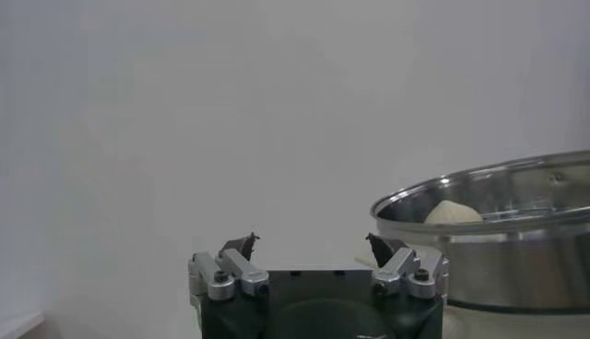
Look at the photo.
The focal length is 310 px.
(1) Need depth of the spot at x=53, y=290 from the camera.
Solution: 0.585 m
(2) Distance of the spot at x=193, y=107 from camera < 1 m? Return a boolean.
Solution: true
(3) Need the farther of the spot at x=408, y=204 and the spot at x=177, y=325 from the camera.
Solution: the spot at x=177, y=325
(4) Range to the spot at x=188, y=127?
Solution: 0.608 m
